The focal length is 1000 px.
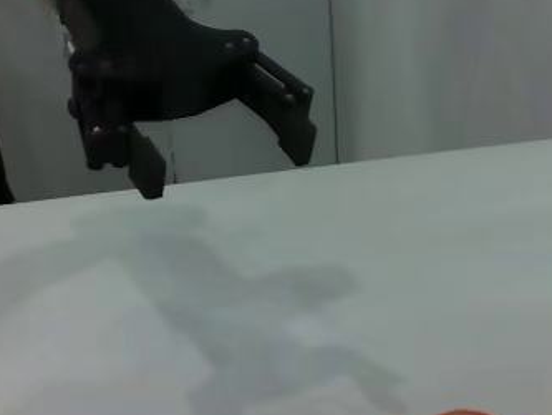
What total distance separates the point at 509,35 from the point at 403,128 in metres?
0.416

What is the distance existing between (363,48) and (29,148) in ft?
2.032

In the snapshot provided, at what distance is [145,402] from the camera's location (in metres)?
0.521

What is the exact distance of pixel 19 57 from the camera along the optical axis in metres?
1.741

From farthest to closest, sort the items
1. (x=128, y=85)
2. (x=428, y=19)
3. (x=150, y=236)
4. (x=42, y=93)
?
(x=42, y=93) > (x=428, y=19) > (x=150, y=236) > (x=128, y=85)

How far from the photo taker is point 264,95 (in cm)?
42.5

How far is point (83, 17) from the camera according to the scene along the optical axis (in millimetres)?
431

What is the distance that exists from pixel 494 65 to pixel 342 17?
2.131 ft

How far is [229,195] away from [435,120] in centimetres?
69.7

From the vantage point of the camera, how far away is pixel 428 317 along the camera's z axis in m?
0.600

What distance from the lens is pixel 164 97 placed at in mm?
409

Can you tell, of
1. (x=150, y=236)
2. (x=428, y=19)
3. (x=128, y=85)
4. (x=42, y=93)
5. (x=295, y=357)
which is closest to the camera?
(x=128, y=85)

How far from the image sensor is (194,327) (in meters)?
0.595

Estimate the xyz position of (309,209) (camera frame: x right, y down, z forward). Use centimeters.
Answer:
(2.6, 0.2, 77.6)

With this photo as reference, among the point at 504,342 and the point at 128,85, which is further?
the point at 504,342

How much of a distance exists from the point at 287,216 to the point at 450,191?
0.140 meters

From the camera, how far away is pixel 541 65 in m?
1.116

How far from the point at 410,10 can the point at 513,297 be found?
941 millimetres

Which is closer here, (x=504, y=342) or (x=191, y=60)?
(x=191, y=60)

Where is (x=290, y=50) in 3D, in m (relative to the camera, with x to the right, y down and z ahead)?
(0.029, -0.300, 1.918)

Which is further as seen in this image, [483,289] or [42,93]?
[42,93]

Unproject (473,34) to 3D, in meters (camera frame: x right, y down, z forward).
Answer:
(0.254, -0.223, 1.287)

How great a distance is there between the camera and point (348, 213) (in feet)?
2.512
